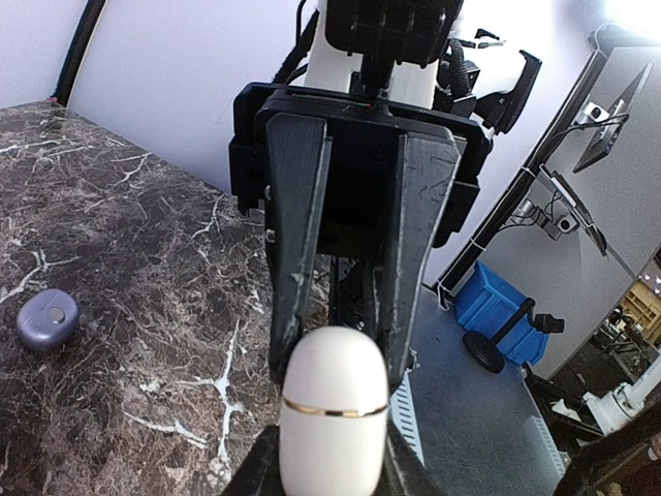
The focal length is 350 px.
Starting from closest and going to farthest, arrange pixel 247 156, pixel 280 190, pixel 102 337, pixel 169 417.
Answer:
pixel 280 190
pixel 247 156
pixel 169 417
pixel 102 337

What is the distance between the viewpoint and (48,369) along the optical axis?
0.21m

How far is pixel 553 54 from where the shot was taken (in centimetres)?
56.4

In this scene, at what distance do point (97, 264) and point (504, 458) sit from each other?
1.929 feet

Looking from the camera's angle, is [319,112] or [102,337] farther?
[102,337]

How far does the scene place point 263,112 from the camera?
113 mm

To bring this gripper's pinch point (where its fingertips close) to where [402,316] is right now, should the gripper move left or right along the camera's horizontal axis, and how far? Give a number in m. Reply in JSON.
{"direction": "right", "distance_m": 0.018}

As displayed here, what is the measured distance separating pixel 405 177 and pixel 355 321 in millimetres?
415

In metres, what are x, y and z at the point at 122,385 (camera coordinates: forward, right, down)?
(0.245, -0.164, 0.112)

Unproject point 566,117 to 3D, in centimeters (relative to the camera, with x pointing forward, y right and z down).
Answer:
(61.0, 53.5, -28.9)

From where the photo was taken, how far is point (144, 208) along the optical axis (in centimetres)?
46.7

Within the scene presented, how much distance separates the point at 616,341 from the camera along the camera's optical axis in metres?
3.77

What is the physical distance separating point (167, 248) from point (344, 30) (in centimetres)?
40.2

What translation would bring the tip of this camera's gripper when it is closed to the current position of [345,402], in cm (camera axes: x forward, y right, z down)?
(-3.1, 0.2, -2.6)

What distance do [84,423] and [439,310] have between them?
0.68m

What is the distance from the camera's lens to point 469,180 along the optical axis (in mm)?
135

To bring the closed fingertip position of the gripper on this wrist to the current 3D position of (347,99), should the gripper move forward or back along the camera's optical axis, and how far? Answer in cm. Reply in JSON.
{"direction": "forward", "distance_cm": 3.3}

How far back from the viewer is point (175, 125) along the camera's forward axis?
672 mm

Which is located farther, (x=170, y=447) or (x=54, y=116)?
(x=54, y=116)

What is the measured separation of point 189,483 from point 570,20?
3.210ft

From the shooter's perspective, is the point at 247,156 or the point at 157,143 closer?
the point at 247,156

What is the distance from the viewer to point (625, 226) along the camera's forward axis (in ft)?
2.92

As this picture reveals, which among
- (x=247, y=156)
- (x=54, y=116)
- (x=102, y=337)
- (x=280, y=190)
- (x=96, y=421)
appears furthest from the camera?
(x=54, y=116)

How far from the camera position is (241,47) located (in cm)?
60.3

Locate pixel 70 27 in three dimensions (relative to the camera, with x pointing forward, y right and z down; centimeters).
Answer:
(52.9, -54.7, -48.3)

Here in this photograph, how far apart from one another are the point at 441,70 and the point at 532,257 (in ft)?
3.09

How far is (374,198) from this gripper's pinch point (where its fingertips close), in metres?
0.09
